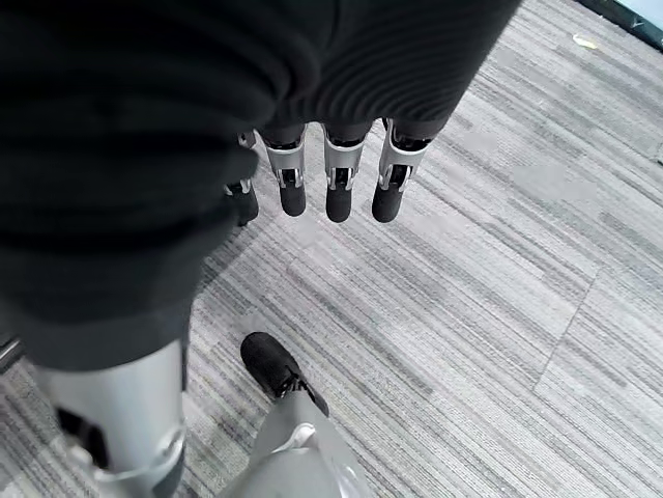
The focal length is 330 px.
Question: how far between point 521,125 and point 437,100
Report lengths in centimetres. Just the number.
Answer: 79.7

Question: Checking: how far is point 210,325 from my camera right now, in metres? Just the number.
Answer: 0.551

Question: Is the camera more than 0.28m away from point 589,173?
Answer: Yes

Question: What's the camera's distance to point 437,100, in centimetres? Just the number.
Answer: 8.2

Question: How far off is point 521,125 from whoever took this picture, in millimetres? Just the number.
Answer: 708

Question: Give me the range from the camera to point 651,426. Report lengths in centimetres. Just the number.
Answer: 52.2

